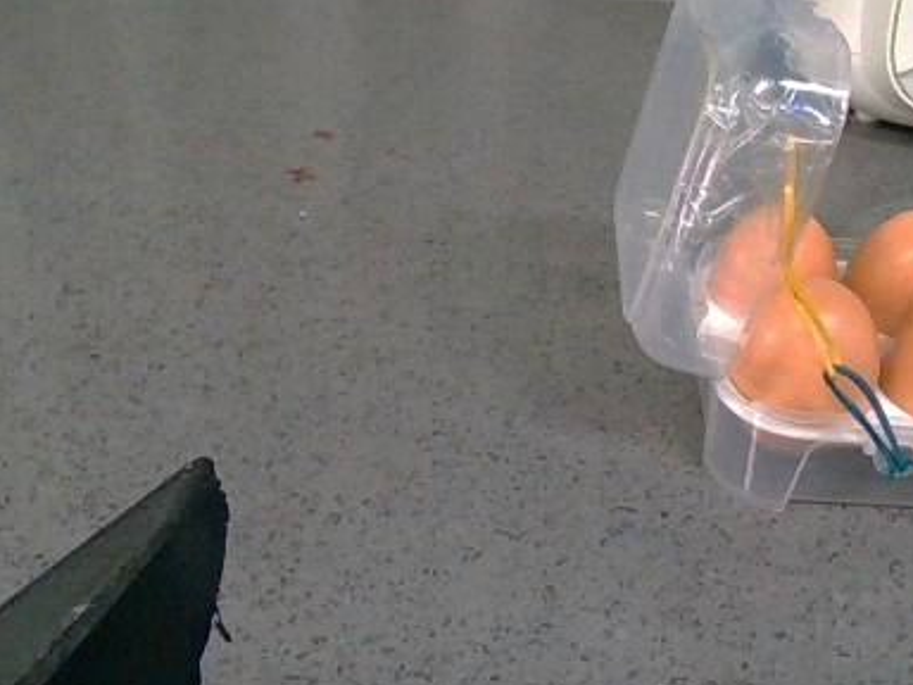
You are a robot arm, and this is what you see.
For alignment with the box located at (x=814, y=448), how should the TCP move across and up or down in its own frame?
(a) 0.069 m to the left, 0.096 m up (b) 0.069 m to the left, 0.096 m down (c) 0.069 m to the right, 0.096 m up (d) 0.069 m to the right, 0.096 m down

(d)

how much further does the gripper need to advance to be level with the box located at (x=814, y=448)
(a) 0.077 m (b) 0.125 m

(b)

